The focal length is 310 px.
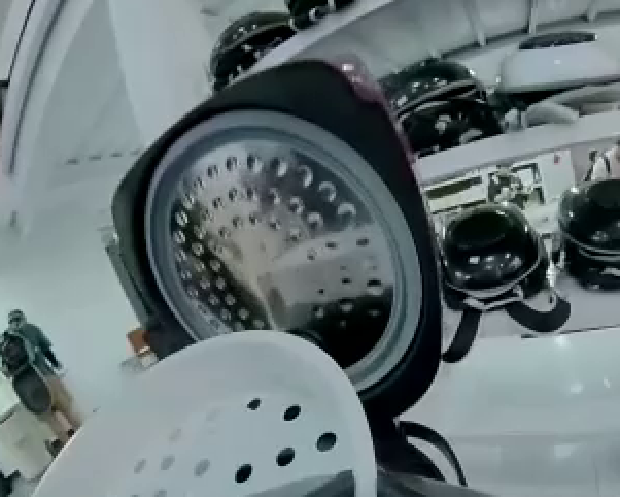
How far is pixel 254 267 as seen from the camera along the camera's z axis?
0.241 m

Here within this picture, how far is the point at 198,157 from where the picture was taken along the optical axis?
225 mm

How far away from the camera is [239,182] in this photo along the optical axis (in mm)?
220

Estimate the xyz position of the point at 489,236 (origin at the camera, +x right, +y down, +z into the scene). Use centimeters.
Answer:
(48.7, -5.1, 77.7)

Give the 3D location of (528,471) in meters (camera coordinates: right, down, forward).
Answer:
(0.837, 0.837, 0.812)

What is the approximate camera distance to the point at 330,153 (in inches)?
7.09

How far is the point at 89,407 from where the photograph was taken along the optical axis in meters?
3.284

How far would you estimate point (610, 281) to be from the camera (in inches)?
21.57

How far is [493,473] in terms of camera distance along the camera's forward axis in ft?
2.874

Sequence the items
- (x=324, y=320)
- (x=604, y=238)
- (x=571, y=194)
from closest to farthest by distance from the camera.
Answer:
1. (x=324, y=320)
2. (x=604, y=238)
3. (x=571, y=194)

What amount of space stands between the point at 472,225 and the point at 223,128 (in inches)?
32.14

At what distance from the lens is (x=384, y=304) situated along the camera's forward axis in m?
0.203

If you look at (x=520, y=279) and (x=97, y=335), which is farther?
(x=97, y=335)

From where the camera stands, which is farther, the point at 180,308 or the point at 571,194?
the point at 571,194

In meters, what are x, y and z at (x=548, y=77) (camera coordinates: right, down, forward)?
(0.459, -0.379, 0.508)

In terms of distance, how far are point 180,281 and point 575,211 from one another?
3.100ft

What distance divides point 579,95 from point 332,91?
64.6 cm

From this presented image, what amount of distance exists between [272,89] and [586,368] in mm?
1337

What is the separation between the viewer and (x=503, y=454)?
91.8 centimetres

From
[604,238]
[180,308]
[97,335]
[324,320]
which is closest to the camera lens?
[324,320]

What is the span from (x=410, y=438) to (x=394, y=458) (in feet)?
0.107

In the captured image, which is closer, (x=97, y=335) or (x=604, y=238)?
(x=604, y=238)

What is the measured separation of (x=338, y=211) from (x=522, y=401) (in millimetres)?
1101
